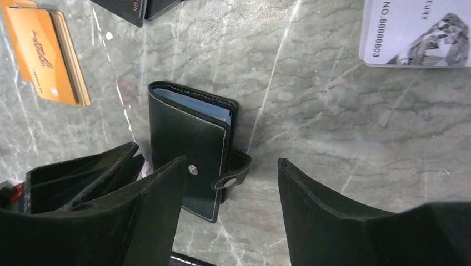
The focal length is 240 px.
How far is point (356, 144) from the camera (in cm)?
15.6
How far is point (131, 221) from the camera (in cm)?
7.5
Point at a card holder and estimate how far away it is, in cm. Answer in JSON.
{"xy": [191, 135], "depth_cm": 17.4}
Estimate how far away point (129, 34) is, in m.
0.188
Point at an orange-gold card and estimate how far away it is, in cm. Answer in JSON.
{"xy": [31, 21], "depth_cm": 21.2}
